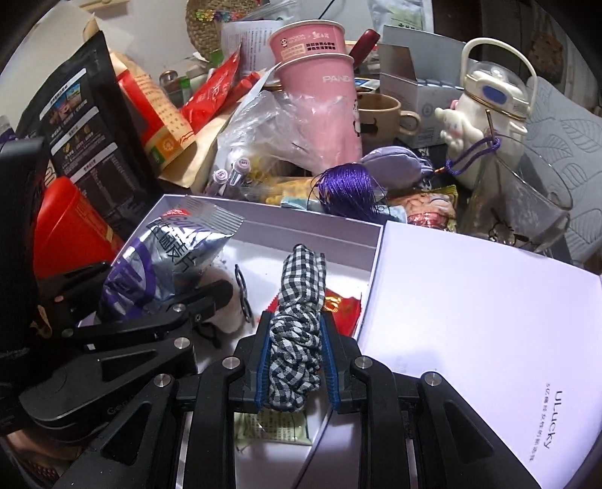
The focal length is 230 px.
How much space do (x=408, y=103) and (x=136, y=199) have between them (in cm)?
36.5

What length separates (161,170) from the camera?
8.29 inches

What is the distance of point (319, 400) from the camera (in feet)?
0.433

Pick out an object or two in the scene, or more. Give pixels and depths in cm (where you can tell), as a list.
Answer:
- glass [519,203]
- purple tassel [345,192]: 14.8 cm
- box lid [471,319]: 9.0 cm
- box stand pink paper cups [320,86]: 17.0 cm

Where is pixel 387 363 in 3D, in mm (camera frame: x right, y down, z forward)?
(42, 49, 93)

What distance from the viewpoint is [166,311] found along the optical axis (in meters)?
0.100

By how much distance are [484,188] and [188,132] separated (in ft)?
0.919

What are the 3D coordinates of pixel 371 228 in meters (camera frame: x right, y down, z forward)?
(0.050, -0.018, 0.147)

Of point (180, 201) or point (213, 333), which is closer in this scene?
point (213, 333)

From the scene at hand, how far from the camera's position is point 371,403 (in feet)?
0.185

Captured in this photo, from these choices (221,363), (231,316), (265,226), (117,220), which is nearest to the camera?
(221,363)

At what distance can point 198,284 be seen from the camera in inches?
5.28

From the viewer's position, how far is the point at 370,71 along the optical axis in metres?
0.364

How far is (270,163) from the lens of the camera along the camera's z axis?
0.171 metres

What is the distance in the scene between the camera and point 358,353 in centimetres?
8.5

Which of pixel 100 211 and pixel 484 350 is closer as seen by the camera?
pixel 484 350

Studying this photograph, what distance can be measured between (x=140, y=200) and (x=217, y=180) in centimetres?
12.5

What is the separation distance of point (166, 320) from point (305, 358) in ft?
0.210
